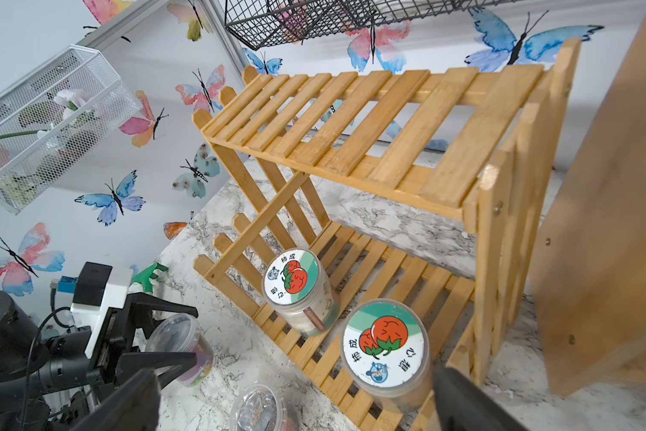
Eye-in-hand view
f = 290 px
[request] How far is the jar at (x=297, y=288) from my fingertips in centimeters? Leave out the unit.
[reply] 26.2
